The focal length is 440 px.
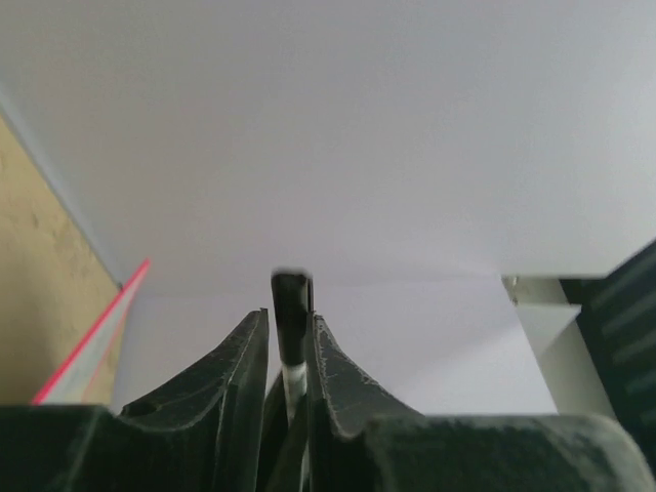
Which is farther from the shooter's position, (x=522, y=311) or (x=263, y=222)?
(x=522, y=311)

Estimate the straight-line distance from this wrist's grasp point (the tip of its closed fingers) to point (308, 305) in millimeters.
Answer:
11

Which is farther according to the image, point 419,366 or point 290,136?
point 419,366

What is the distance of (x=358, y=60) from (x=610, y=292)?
227.7 centimetres

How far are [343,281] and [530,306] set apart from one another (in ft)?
1.790

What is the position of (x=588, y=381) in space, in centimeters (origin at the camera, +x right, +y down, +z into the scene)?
(137.9, 71.9, 236.6)

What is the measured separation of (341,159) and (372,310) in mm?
434

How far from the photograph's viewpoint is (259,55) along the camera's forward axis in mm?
578

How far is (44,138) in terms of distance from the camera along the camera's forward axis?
652 mm

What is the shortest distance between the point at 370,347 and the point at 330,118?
0.539 m

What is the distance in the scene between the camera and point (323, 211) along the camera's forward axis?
0.845 metres

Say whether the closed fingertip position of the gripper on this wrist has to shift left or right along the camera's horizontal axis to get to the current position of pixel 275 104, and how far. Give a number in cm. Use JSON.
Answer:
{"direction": "left", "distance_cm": 6.3}

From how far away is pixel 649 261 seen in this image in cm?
210.8

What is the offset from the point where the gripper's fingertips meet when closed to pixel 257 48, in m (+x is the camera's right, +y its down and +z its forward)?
(-0.078, -0.283, 0.423)

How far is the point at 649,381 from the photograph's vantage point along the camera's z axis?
211.1 cm

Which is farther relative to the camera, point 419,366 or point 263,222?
point 419,366

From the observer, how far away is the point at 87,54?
555 mm

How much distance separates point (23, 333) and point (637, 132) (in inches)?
39.63

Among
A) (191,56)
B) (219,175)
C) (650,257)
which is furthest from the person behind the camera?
(650,257)

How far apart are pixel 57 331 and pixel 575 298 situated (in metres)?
2.609

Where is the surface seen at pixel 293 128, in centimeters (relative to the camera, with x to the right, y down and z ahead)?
(-5.4, -18.1, 67.8)

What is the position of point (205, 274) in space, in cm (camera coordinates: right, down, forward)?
(-27.9, 6.4, 98.7)

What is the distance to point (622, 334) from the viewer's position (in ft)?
7.362

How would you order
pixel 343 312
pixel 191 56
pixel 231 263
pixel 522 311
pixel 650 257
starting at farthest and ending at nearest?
pixel 650 257
pixel 522 311
pixel 343 312
pixel 231 263
pixel 191 56

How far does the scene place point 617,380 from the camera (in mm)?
2278

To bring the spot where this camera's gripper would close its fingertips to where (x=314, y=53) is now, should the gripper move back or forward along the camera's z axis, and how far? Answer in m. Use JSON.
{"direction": "forward", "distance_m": 0.435}

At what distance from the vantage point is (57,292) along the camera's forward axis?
0.701 meters
